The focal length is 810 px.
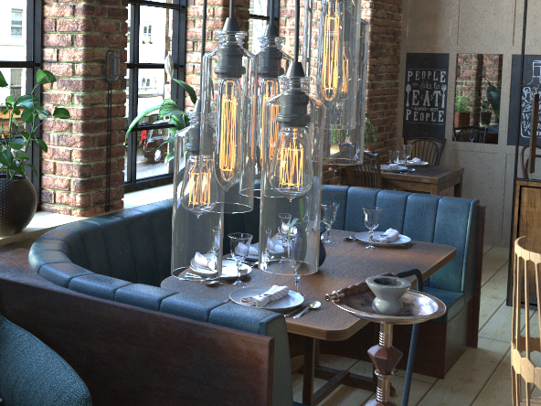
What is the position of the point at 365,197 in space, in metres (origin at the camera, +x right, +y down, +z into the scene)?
(0.53, -0.04, 4.65)

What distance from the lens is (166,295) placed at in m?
2.46

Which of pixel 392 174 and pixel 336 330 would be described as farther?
pixel 392 174

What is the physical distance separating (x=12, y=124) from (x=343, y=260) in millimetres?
1598

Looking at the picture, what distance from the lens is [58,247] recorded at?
299 centimetres

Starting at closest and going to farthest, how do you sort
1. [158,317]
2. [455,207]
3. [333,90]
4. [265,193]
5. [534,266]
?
[265,193] → [333,90] → [158,317] → [455,207] → [534,266]

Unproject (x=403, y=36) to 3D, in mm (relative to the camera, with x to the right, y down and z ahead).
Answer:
(1192, -1503, 7307)

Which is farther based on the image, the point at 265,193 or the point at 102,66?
the point at 102,66

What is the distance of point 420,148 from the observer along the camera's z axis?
7398 mm

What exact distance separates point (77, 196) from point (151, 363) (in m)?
1.34

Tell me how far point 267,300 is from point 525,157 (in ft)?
15.3

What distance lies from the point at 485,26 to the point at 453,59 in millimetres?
380

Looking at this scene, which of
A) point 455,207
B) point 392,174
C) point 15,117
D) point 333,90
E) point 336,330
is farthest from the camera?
point 392,174

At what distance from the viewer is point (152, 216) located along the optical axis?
3.77 m

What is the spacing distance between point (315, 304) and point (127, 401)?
81 cm

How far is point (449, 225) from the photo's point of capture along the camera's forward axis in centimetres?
443

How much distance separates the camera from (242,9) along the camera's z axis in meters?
4.67

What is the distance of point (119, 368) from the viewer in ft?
8.14

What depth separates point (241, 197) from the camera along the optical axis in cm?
111

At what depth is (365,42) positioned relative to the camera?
1.21 metres

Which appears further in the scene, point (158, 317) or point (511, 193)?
point (511, 193)

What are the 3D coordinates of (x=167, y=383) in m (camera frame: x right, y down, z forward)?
(-0.30, 0.53, 2.40)

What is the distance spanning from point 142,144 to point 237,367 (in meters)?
2.33
